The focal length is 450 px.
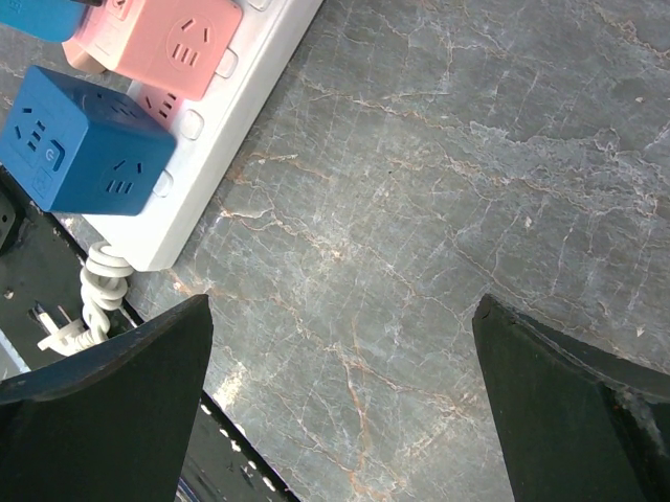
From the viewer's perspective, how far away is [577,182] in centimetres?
21.8

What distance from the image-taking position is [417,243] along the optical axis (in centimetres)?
25.2

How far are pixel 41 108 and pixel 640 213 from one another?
304 mm

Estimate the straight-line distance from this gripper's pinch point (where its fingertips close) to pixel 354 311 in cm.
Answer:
12.2

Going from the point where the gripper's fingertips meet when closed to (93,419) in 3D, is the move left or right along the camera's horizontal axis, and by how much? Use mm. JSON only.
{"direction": "left", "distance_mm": 45}

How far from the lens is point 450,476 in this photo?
9.91 inches

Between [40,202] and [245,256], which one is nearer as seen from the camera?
[40,202]

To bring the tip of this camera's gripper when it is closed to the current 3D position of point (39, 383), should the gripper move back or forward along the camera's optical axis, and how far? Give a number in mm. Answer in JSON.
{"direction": "back", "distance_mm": 71}

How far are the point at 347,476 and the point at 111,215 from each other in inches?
8.45

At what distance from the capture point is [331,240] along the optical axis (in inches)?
10.78

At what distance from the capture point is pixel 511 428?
0.378 feet

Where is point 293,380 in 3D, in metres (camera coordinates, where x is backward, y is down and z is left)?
(-0.290, 0.083, 0.026)

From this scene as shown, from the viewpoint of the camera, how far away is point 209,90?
0.872 ft

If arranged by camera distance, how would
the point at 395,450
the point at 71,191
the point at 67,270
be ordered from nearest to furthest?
the point at 71,191
the point at 395,450
the point at 67,270

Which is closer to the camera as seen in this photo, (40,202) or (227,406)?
(40,202)

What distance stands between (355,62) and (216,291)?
6.79 inches

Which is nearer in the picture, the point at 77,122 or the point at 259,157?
the point at 77,122

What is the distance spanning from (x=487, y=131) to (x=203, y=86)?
0.161 m

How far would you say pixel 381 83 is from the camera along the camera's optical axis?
25.5 centimetres

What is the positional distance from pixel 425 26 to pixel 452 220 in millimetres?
106

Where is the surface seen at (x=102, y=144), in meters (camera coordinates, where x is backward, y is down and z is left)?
(-0.237, -0.055, 0.121)

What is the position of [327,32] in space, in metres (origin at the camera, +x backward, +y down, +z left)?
(-0.267, -0.129, 0.004)

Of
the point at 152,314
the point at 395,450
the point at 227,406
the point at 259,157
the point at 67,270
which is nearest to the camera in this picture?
the point at 395,450

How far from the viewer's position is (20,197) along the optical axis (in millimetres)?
388

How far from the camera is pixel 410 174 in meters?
0.252

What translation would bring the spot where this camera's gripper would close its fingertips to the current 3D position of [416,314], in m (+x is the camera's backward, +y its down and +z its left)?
(-0.105, 0.019, -0.043)

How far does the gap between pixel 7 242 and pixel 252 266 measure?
0.798 ft
